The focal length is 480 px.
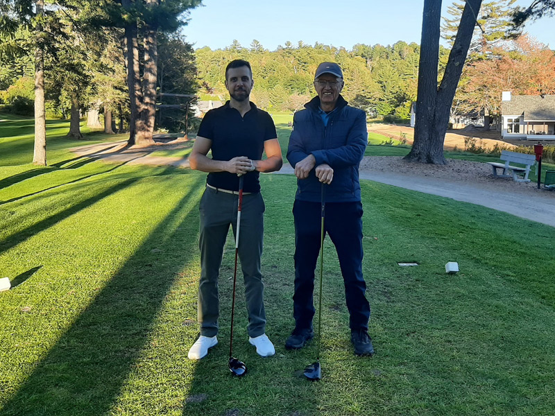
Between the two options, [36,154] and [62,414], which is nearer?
[62,414]

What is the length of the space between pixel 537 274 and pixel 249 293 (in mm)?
3745

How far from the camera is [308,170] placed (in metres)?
3.18

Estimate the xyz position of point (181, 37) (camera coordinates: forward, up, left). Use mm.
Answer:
(43438, 15606, 8769)

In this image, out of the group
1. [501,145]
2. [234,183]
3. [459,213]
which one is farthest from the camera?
[501,145]

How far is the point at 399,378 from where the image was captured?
3.03 metres

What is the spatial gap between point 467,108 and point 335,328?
2604 inches

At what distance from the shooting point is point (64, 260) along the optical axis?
5.65 m

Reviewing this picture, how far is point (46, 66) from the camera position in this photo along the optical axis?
18.4m

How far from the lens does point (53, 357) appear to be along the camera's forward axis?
3.27 m

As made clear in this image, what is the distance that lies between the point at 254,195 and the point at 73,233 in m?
4.65

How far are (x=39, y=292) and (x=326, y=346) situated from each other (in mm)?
2831

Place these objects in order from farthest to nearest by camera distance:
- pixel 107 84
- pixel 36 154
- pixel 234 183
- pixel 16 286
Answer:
pixel 107 84 > pixel 36 154 > pixel 16 286 > pixel 234 183

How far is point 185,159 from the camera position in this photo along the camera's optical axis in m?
19.8

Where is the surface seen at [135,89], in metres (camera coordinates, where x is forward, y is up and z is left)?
(25.09, 6.27, 7.48)

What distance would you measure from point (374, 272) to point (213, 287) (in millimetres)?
2511

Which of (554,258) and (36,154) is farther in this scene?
(36,154)

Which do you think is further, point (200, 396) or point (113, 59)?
point (113, 59)

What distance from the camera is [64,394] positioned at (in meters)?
2.82

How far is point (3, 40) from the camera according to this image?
1670cm

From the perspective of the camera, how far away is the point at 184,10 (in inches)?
877

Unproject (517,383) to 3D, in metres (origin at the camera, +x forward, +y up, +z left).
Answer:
(3.00, -1.10, -1.52)

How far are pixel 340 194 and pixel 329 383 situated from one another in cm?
126
